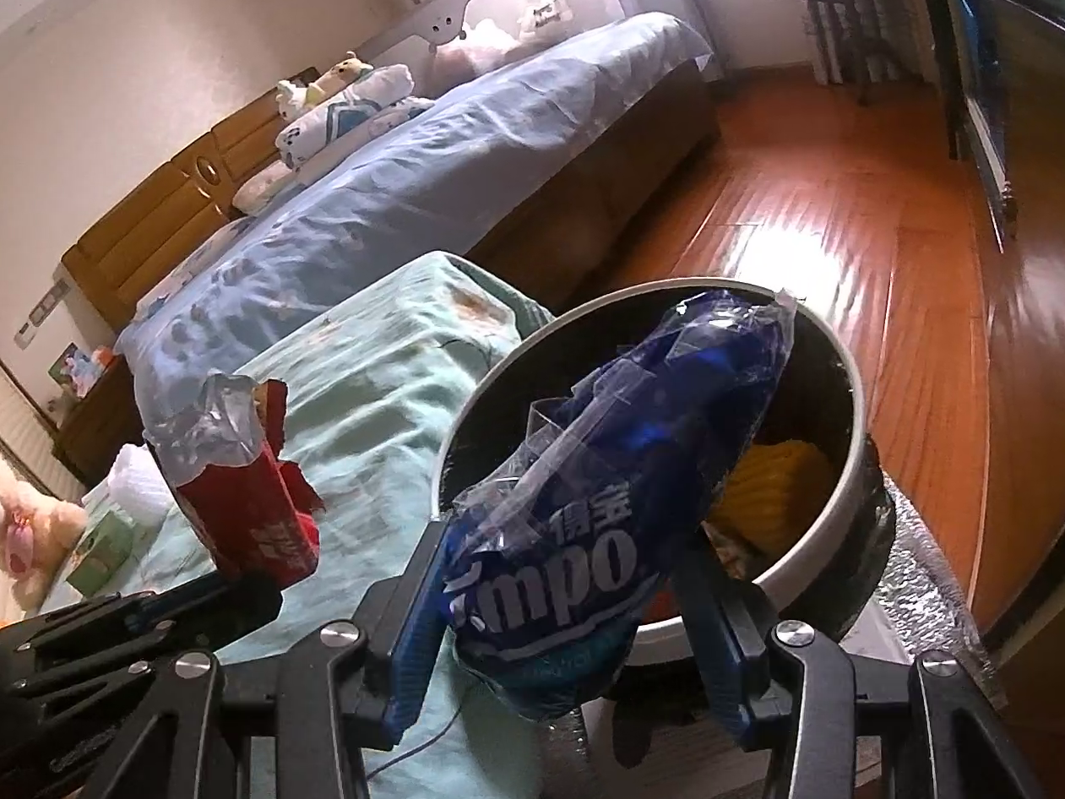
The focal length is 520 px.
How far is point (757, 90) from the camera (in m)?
1.881
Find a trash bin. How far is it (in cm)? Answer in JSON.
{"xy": [856, 412], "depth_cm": 17.0}
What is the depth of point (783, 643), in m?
0.072
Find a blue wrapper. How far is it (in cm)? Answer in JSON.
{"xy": [616, 497], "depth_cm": 9.7}
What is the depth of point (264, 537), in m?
0.147
